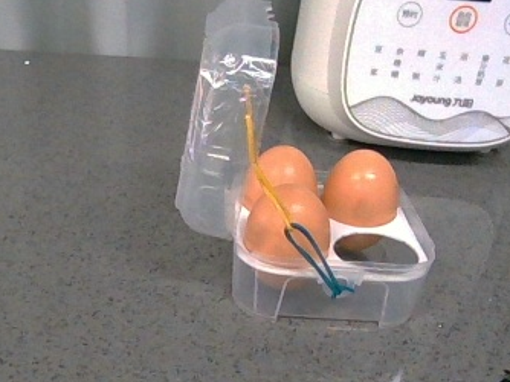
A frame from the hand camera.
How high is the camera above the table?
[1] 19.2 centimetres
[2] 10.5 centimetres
[1]
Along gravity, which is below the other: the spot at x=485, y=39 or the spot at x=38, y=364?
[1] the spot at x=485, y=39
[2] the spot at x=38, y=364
[2]
